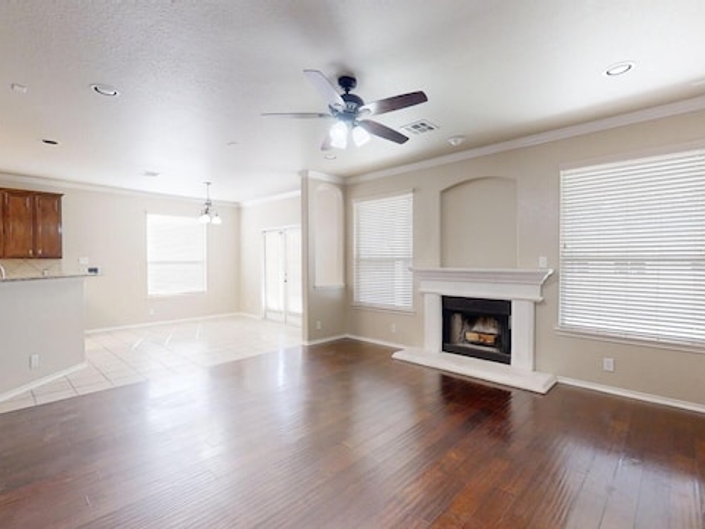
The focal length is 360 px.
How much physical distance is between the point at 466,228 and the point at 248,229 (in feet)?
18.5

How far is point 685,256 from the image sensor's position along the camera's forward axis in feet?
10.8

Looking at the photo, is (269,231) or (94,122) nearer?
(94,122)

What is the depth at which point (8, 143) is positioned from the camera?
4473 mm

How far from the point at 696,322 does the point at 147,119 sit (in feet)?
18.3

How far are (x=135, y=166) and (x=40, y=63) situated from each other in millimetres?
3101

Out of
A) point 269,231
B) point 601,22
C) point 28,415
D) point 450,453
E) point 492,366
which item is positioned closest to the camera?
point 601,22

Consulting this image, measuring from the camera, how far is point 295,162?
17.7 ft

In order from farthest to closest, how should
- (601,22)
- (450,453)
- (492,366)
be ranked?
(492,366) > (450,453) > (601,22)

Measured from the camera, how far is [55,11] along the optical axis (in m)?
2.09

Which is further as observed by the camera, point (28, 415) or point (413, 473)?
point (28, 415)

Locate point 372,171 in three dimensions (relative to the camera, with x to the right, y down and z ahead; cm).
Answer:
(33, -152, 594)

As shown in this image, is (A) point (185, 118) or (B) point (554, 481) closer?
(B) point (554, 481)

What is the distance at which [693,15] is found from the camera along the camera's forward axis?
2098 mm

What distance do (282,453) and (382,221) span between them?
159 inches

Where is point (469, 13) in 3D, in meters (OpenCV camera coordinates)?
(0.69, -1.46, 2.12)

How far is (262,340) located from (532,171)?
4.92 meters

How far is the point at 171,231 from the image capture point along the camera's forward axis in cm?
806

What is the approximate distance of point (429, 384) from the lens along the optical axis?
4064 millimetres

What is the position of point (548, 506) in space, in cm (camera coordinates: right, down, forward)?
(112, 138, 205)

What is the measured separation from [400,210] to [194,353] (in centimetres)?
381

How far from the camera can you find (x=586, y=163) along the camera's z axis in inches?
150

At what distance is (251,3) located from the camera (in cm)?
202
